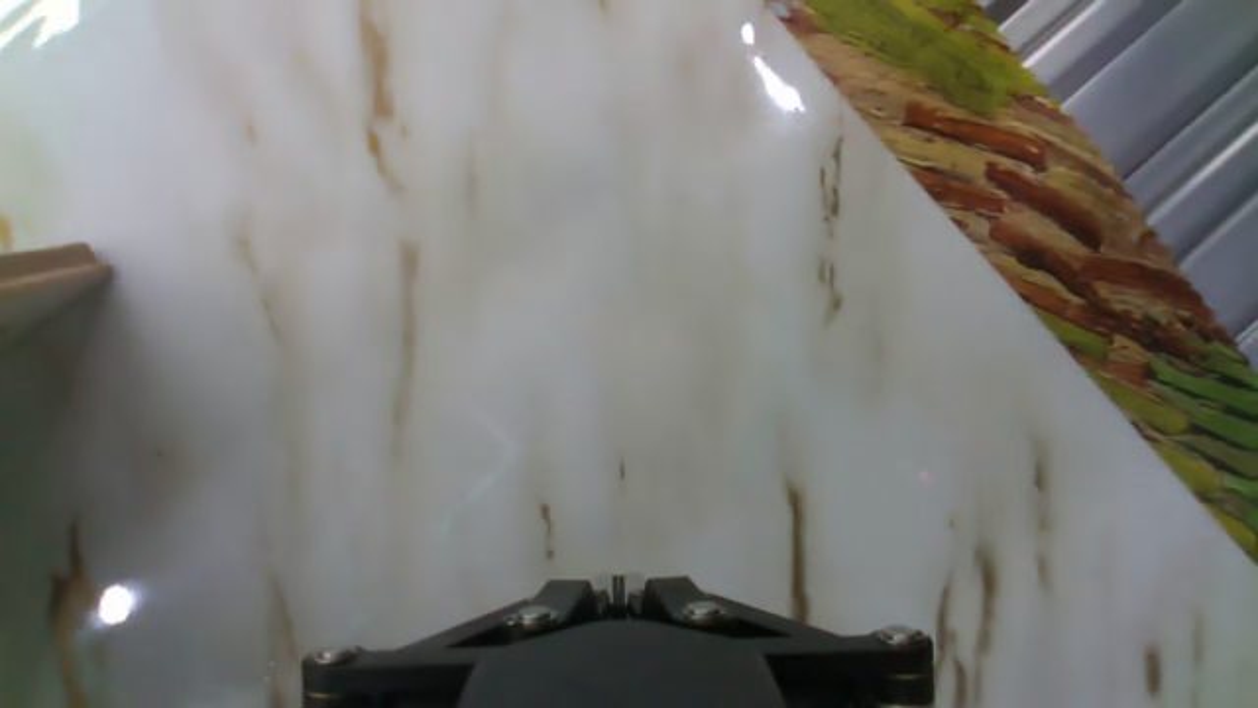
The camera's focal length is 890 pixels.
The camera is 0.346 metres above the table.
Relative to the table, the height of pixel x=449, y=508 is 0.000 metres.
